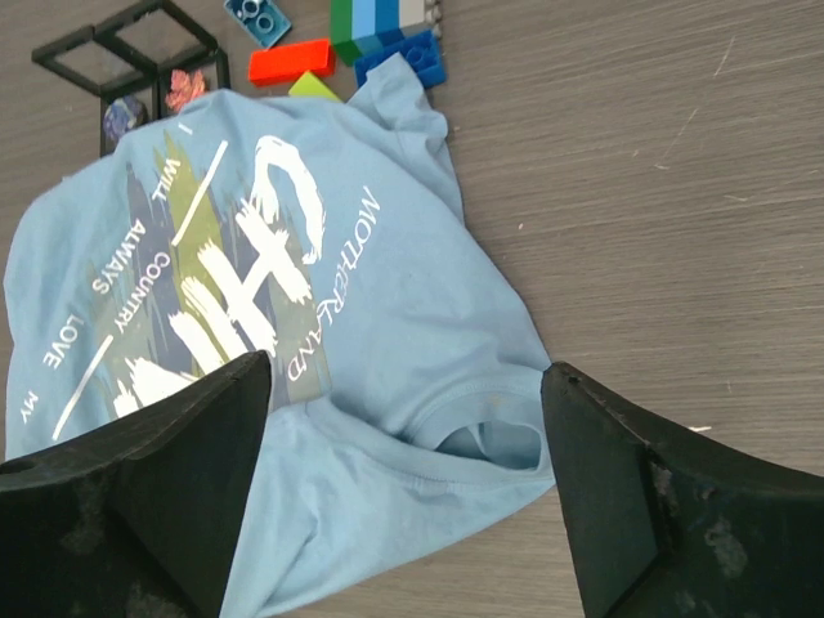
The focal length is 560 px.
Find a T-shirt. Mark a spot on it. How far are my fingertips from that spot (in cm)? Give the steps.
Where the fingertips would meet: at (402, 374), depth ≈ 14.9 cm
T-shirt: at (260, 232), depth ≈ 45.0 cm
Ahead = object depth - fingertip depth = 45.0 - 14.9 = 30.1 cm
Right of the fingertips ≈ -12.1 cm
Down from the fingertips ≈ -8.0 cm
Distance = √(ahead² + right² + down²) = √(30.1² + (-12.1)² + (-8.0)²) = 33.4 cm
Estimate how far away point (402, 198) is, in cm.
39.6
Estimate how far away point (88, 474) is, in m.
0.071
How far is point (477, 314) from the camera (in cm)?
36.8
